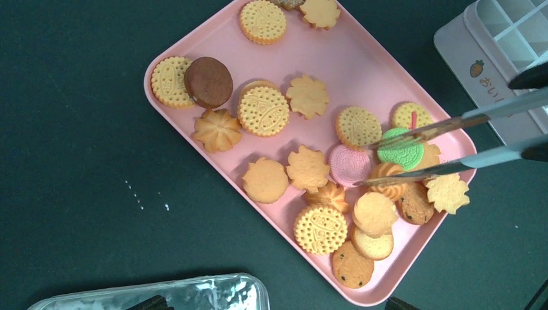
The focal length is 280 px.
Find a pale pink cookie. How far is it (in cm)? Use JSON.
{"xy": [349, 161], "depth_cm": 27.7}
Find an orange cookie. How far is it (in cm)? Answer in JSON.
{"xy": [353, 266], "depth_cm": 25.8}
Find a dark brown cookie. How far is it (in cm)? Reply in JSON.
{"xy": [208, 77], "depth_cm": 24.3}
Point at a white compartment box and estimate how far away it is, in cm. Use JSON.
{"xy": [492, 42], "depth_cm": 28.2}
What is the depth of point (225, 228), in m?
0.252
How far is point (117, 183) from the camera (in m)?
0.241
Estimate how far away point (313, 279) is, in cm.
25.9
